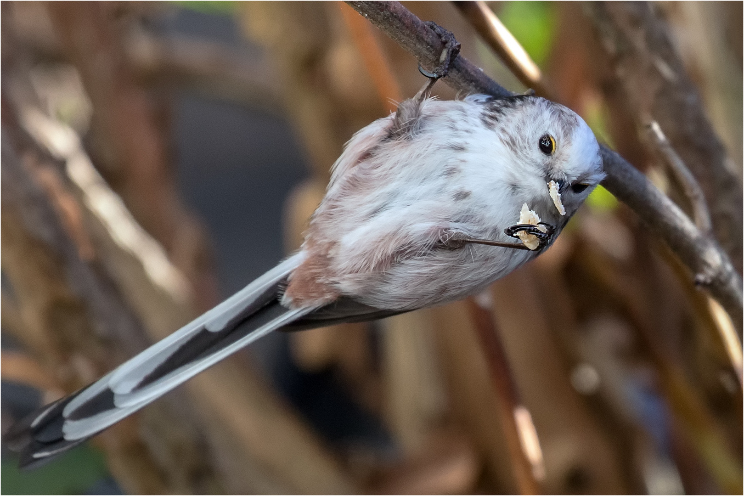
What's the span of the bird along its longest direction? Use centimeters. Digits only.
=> 13.1
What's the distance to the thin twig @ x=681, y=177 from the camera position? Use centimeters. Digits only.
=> 20.3
